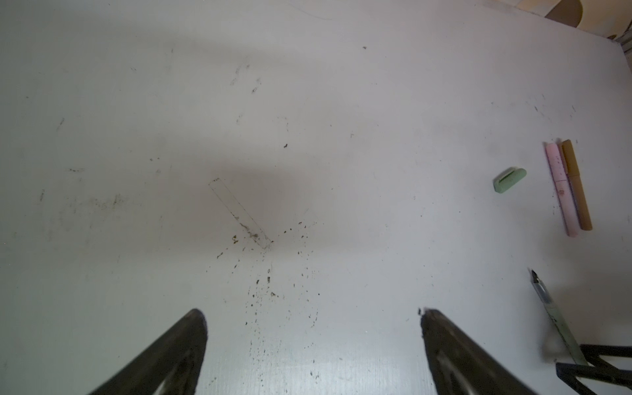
Q1. Is the fingertip distance to the pink pen located at 560,191 shorter than 0.83 metres? Format: JSON
A1. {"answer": true}

Q2. How far forward until the jaws are level with the stubby rounded green cap located at 509,180? Measure in meters. Format: JSON
A2. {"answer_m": 0.222}

Q3. Could you work out how far sideways the hand has to go to line up with the stubby rounded green cap located at 509,180? Measure in meters. Format: JSON Positive means left.
A3. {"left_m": -0.277}

